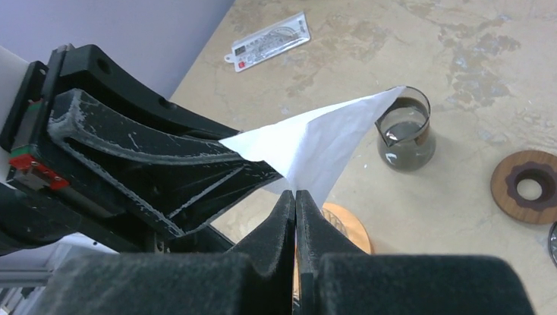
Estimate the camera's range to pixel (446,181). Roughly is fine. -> Looks like 48 centimeters.
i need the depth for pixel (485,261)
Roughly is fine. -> Roughly 3 centimeters from the viewpoint.
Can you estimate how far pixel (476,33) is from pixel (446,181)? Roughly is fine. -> approx 26 centimeters
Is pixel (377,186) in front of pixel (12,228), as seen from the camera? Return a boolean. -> False
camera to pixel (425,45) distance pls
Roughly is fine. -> It's roughly 56 centimeters from the lens.
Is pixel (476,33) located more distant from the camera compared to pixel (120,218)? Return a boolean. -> True
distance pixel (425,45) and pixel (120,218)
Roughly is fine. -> About 56 centimeters, straight-line.
